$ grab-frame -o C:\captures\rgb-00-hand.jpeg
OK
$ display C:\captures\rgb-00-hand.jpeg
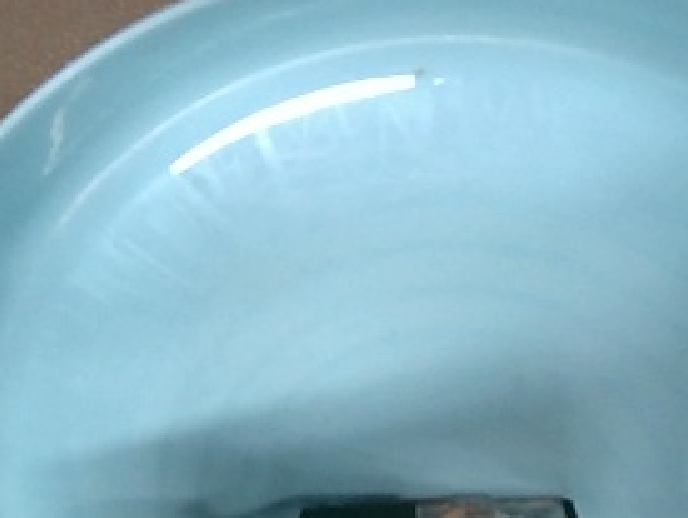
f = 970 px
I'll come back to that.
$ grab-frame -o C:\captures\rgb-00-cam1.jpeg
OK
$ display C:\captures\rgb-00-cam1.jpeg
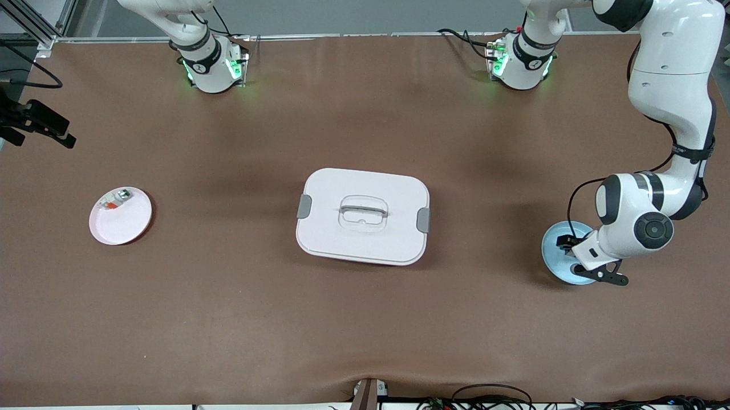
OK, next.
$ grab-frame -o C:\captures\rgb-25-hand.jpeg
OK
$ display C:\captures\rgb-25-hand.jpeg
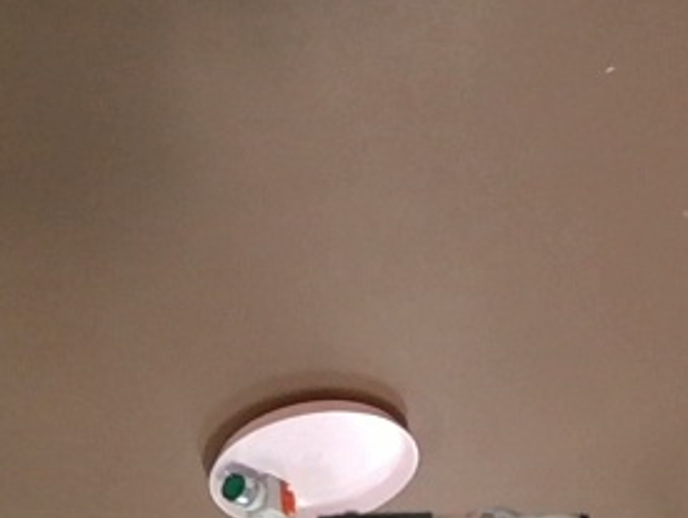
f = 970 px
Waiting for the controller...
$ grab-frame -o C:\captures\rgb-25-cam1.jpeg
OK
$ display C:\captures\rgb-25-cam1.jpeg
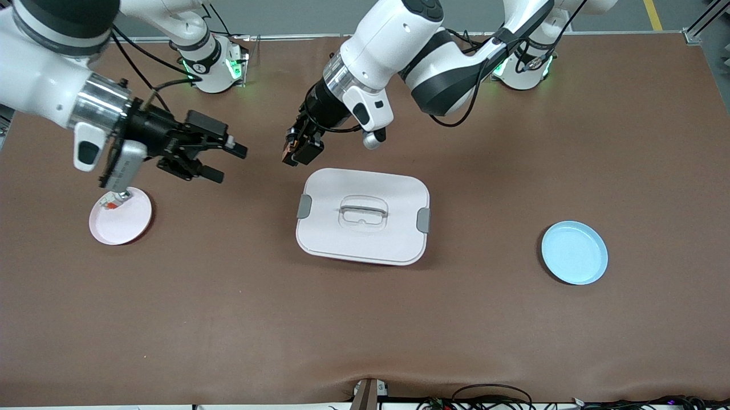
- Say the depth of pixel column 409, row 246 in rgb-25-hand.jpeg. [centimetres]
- 69.0 cm.
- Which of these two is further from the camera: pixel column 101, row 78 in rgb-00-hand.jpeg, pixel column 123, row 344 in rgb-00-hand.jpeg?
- Pixel column 123, row 344 in rgb-00-hand.jpeg.
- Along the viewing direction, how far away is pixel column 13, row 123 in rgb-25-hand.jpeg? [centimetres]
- 56.7 cm.
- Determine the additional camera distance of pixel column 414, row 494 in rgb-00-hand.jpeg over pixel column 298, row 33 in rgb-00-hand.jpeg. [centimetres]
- 2.5 cm.
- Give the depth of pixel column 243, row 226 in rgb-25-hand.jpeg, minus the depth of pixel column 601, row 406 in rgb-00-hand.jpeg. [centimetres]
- 50.9 cm.
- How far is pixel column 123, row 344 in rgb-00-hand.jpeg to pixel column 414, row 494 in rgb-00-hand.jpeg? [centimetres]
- 5.1 cm.
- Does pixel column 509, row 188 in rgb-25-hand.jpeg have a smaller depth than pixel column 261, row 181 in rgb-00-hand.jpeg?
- No.
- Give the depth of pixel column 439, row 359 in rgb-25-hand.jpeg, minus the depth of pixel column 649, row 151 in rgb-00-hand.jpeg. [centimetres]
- 65.9 cm.
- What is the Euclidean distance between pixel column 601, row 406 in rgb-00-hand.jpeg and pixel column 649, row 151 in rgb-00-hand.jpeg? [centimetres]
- 3.9 cm.
